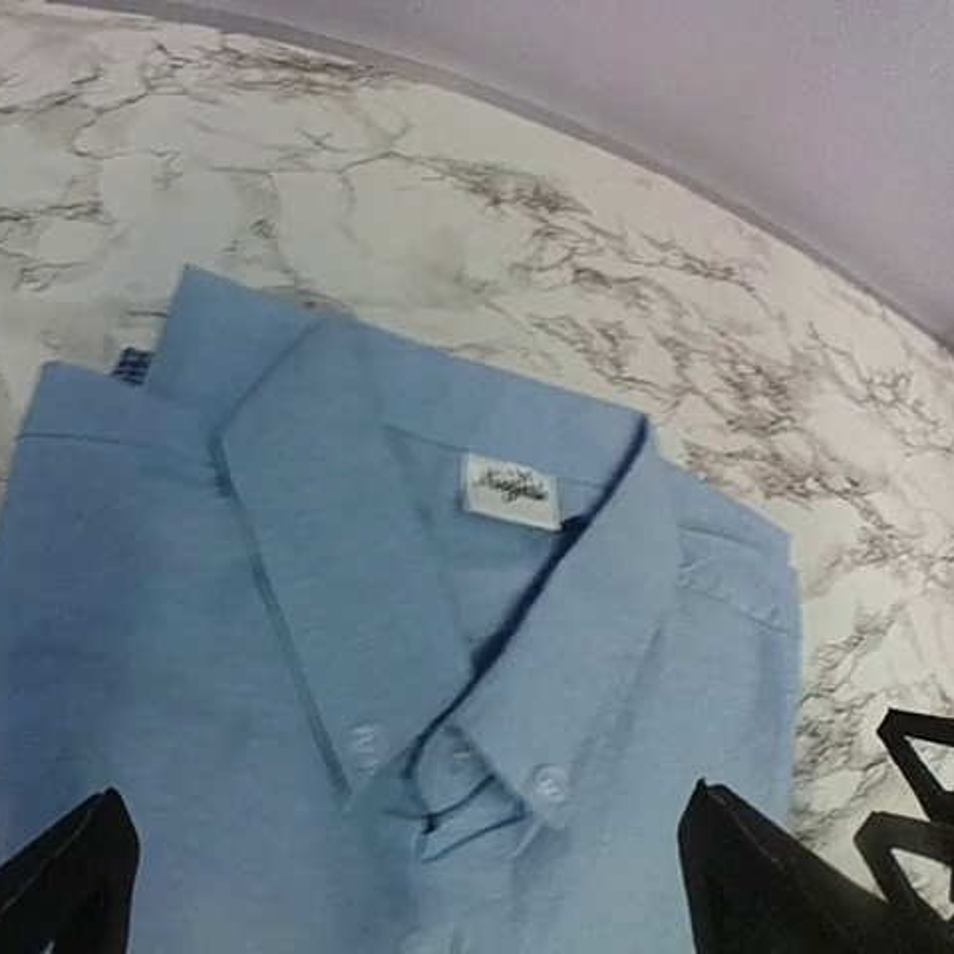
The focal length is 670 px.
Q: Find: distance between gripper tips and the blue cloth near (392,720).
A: 7.4 centimetres.
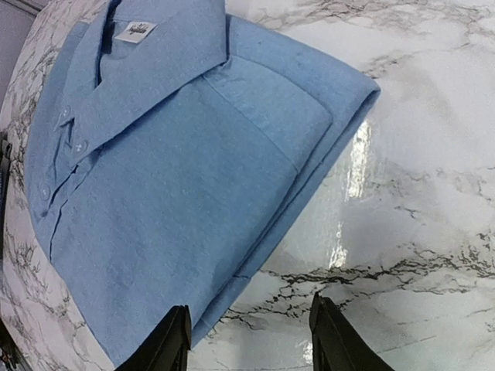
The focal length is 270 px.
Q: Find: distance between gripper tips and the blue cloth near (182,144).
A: 8.3 centimetres.
